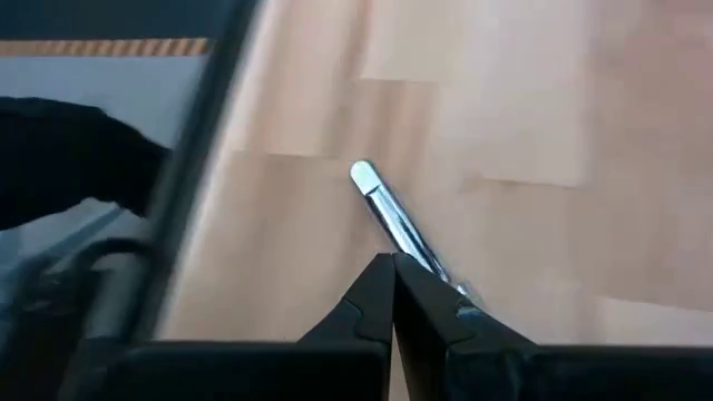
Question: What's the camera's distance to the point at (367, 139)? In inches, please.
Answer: Estimated at 5.2 in.

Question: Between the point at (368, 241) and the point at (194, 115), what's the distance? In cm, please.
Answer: roughly 9.0 cm

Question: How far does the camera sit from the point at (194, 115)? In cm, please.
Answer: Roughly 14.6 cm from the viewpoint.

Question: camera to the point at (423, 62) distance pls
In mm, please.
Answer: Somewhere near 139 mm.

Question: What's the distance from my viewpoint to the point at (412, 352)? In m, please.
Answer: It's 0.080 m away.

